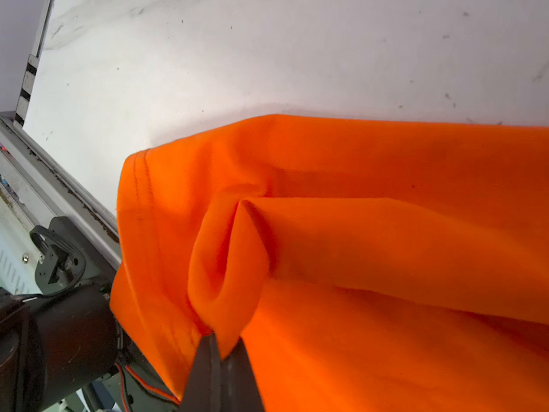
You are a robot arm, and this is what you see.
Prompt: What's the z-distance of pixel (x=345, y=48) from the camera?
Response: 0.153 m

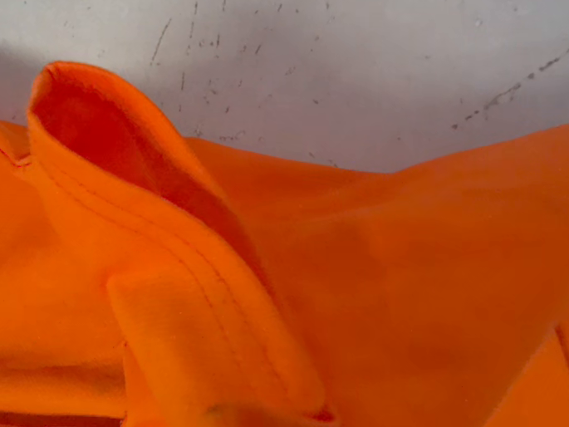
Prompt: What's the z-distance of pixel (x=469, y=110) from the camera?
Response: 0.205 m

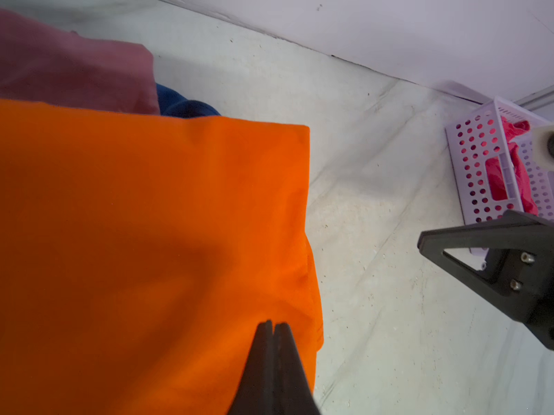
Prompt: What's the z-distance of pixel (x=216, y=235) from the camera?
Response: 0.115 m

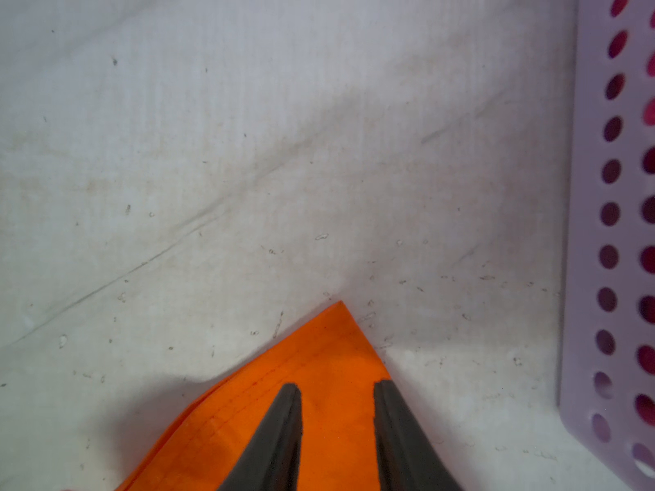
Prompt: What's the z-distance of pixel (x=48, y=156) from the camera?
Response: 0.130 m

